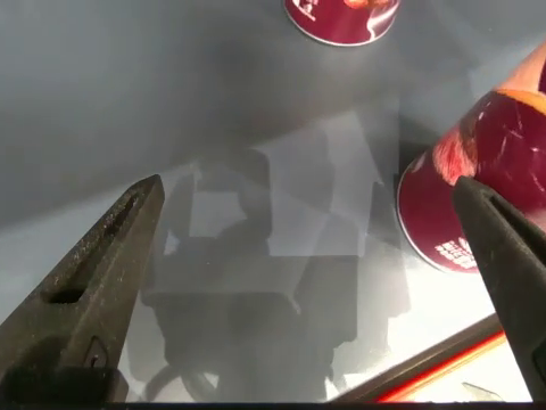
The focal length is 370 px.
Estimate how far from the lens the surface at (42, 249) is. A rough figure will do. 162 millimeters.
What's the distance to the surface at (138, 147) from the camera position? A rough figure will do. Roughly 178 millimeters.
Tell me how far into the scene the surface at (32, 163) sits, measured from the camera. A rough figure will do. Depth: 173 millimeters.
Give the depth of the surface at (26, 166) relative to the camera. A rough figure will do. The depth is 173 millimeters.
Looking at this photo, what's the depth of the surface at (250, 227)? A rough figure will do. Approximately 169 millimeters.
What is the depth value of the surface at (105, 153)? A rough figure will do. Close to 176 millimeters.
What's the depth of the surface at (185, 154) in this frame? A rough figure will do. 178 millimeters, roughly.
